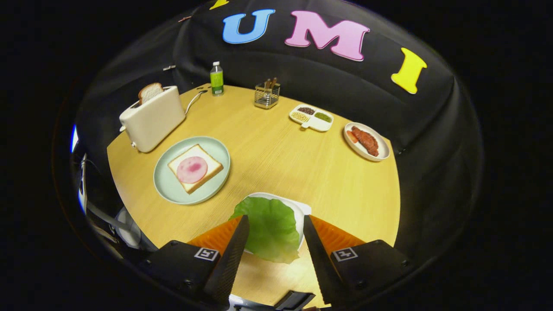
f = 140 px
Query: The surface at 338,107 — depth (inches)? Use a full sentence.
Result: Looking through the camera, the surface at 338,107 is about 23.6 inches away.
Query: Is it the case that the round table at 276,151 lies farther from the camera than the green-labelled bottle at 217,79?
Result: no
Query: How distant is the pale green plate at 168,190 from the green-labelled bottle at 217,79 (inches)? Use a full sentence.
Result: The vector from the green-labelled bottle at 217,79 to the pale green plate at 168,190 has a length of 23.0 inches.
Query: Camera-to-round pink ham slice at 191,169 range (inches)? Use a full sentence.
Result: In camera coordinates, the round pink ham slice at 191,169 has a depth of 11.1 inches.
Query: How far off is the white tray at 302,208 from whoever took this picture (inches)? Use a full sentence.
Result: The white tray at 302,208 appears at a camera distance of 10.9 inches.
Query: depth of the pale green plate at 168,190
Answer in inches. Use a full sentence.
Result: In this image, the depth of the pale green plate at 168,190 is roughly 9.6 inches.
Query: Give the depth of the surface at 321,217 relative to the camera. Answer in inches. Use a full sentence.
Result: Along the camera's viewing axis, the surface at 321,217 is 10.7 inches out.
